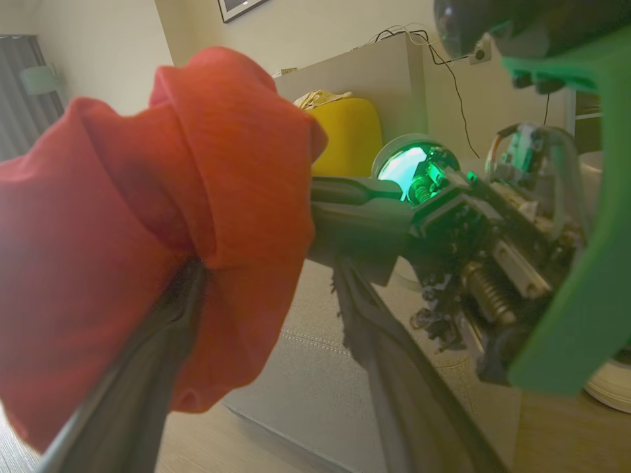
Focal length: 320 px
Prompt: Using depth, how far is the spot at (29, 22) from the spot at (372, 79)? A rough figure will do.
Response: It comes to 3.4 m.

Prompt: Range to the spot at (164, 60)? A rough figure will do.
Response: Depth: 2.1 m.

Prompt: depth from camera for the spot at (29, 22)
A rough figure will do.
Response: 2.6 m.

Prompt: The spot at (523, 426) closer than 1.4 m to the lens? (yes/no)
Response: Yes

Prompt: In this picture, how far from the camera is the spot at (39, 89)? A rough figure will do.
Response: Depth: 2.7 m.

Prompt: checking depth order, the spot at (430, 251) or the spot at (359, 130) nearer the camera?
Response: The spot at (430, 251) is nearer the lens.

